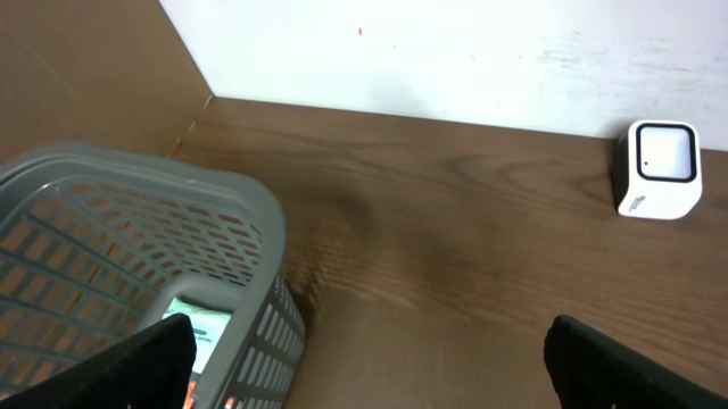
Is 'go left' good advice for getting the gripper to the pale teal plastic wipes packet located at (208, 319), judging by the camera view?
Yes.
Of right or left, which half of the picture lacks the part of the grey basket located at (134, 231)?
Right.
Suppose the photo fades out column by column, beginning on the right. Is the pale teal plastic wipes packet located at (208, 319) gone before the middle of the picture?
No.
